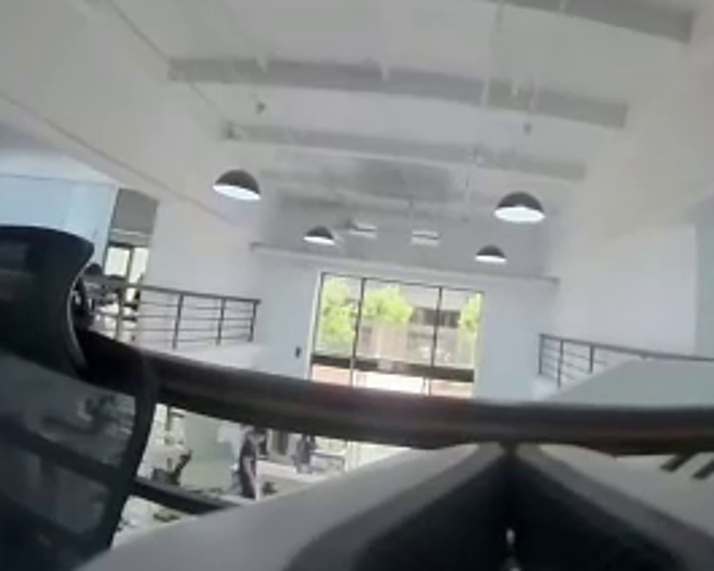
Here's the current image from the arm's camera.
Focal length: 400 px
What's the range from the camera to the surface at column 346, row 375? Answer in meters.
Somewhere near 6.106 meters.
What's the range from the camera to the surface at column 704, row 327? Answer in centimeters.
It's roughly 252.7 centimeters from the lens.
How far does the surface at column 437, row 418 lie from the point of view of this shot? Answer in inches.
The depth is 22.2 inches.
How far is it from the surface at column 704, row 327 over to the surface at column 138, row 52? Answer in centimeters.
About 630.2 centimeters.
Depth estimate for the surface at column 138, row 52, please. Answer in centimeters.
Close to 418.5 centimeters.
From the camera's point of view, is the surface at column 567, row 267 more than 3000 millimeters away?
yep
